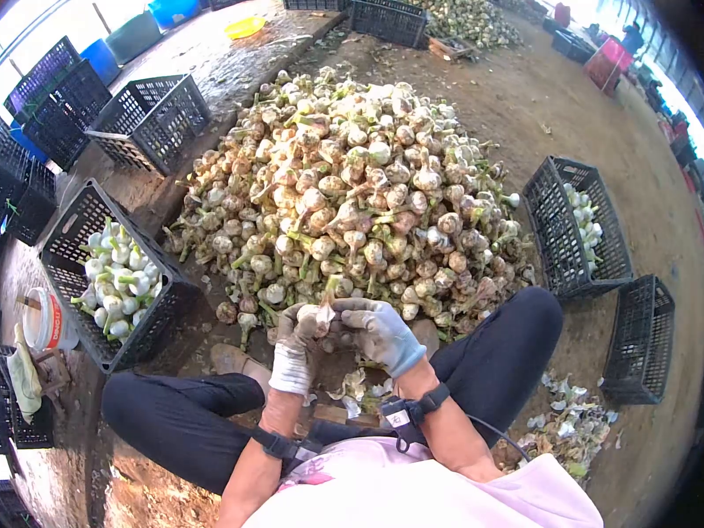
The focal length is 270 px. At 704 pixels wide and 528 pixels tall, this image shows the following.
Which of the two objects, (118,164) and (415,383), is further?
(118,164)

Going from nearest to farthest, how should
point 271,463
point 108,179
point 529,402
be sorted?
point 271,463, point 529,402, point 108,179

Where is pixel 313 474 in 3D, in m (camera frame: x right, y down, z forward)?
(-0.044, 0.278, 0.276)

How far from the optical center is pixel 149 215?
0.672 meters

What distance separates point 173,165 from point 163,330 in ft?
1.706

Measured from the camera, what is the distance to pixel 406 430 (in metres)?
0.303

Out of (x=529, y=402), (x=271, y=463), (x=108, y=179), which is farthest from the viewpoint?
(x=108, y=179)

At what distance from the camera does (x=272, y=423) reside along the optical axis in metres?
0.316

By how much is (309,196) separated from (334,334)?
0.953 feet

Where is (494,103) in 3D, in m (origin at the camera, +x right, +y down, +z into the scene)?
(0.692, -0.752, 0.986)

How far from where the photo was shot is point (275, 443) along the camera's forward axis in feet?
0.976

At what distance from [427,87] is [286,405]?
1321mm

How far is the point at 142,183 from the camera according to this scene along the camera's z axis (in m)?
0.679

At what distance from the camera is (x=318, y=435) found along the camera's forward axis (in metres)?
0.431

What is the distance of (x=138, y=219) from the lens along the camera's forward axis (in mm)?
647

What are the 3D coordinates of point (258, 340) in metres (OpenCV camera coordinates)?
(-0.246, 0.203, 0.665)

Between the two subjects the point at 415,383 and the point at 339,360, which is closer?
the point at 415,383

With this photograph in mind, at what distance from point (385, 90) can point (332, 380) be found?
2.811ft

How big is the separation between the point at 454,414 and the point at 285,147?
0.664 metres

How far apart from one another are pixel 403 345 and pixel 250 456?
0.266m

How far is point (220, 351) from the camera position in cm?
60.1

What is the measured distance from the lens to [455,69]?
106.5 centimetres

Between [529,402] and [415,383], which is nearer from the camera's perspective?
[415,383]
